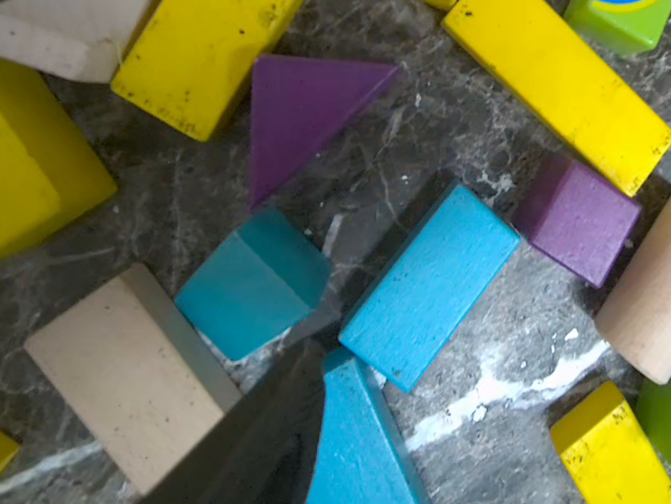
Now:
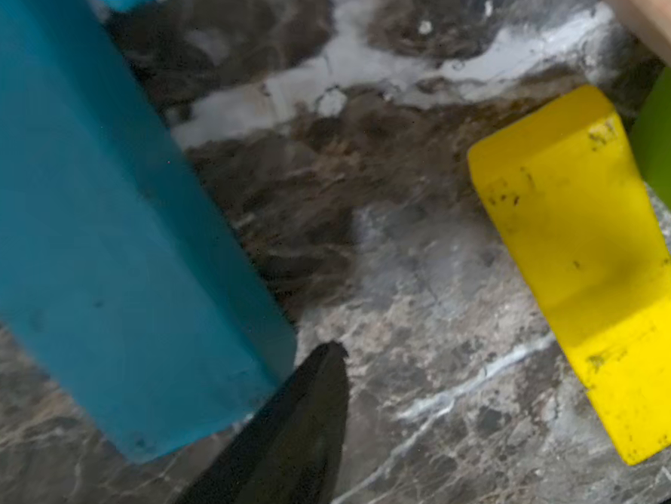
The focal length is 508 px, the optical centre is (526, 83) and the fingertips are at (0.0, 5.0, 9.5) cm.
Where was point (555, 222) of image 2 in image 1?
[603, 469]
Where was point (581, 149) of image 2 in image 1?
[610, 424]
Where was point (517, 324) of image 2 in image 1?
out of view
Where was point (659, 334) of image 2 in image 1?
out of view
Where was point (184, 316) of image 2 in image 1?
out of view
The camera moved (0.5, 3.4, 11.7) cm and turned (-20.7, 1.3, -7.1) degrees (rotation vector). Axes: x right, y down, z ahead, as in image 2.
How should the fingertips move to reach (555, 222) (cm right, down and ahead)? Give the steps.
Match in image 1: (603, 469)
Lens distortion: small, but non-square pixels can throw off triangulation
Depth ~ 9.8 cm
Right of the camera ~ 0.6 cm
Down from the camera ~ 2.5 cm
Offset = (right, down, depth) - fingertips = (0.6, 2.5, 9.8) - (0.0, 5.0, 9.5) = (0.6, -2.5, 0.3) cm
Would closing now pinch that exact spot? no
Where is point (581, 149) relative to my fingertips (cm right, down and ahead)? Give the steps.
Match in image 1: (610, 424)
Lens distortion: small, but non-square pixels can throw off triangulation
Depth ~ 9.3 cm
Right of the camera = (x - centre x) * depth / focal length = (581 - 526) * 9.3 / 508 = 1.0 cm
Down from the camera = (y - centre y) * depth / focal length = (149 - 83) * 9.3 / 508 = 1.2 cm
Offset = (right, down, depth) - fingertips = (1.0, 1.2, 9.3) - (0.0, 5.0, 9.5) = (1.0, -3.8, -0.2) cm
Would closing now pinch that exact spot? no
